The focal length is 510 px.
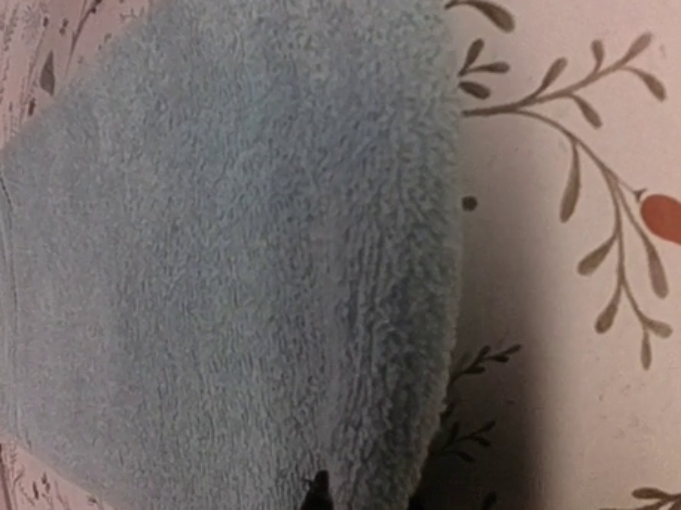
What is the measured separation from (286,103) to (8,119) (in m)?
0.260

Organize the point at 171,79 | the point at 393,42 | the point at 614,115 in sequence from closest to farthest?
the point at 614,115 → the point at 393,42 → the point at 171,79

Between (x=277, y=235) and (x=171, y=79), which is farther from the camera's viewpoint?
(x=171, y=79)

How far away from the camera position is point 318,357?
99 mm

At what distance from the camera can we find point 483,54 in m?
0.091

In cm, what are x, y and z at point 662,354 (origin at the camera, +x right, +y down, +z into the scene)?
(5.3, 1.7, 7.2)

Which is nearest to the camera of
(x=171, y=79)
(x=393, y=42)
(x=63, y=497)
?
(x=393, y=42)

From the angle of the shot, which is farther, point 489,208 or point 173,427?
point 173,427

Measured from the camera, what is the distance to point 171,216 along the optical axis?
12.8cm

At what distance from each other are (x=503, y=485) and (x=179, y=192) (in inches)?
4.03

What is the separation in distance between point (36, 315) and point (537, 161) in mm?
199

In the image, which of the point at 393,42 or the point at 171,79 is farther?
the point at 171,79

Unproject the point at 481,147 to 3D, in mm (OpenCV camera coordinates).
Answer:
(27, -20, 92)

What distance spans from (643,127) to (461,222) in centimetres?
3.8

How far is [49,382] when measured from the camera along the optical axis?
182mm

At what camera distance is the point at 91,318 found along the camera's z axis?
6.19 inches

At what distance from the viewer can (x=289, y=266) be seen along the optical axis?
0.342 ft

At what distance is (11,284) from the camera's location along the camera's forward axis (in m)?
0.208

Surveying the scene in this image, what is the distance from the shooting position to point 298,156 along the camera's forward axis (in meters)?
0.103

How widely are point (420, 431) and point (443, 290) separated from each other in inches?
1.06

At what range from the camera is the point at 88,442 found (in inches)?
6.46

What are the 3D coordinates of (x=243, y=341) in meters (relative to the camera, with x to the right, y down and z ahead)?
(-0.022, 0.020, 0.113)

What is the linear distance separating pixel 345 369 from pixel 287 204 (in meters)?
0.036
